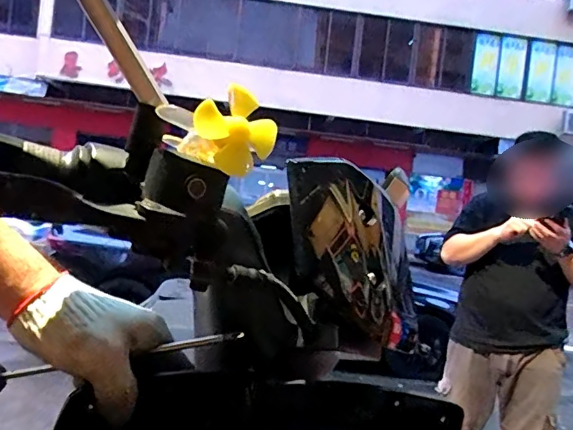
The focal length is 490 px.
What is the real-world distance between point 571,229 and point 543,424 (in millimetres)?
806

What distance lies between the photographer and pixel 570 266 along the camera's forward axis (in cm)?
199.1

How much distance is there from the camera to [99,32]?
0.299 m

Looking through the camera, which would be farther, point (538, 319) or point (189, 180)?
point (538, 319)

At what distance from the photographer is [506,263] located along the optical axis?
7.094 ft

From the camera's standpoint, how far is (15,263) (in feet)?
1.122

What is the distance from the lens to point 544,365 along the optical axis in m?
1.962

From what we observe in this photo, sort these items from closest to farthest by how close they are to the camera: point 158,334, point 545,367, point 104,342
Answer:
1. point 104,342
2. point 158,334
3. point 545,367

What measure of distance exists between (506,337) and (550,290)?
266 millimetres

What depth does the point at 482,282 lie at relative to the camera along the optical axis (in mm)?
2170

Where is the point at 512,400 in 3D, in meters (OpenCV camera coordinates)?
(0.972, 0.796, 2.109)

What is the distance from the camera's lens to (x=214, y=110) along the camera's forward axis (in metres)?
0.287

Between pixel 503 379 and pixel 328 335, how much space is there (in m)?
2.017

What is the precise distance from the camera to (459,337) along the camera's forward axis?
2138 mm

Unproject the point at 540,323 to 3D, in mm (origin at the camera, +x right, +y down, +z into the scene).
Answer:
(1049, 449, 2025)

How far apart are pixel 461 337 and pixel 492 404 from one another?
0.360 m

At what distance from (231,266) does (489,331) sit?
204.9 cm

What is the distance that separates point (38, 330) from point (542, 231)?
2.020m

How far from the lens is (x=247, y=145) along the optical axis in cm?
29.4

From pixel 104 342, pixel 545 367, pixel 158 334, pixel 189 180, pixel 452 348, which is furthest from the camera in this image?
pixel 452 348

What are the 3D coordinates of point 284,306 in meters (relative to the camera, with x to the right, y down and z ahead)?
(-0.002, 0.071, 0.379)

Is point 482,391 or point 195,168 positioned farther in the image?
point 482,391

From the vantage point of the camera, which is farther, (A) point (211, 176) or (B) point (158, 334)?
(B) point (158, 334)
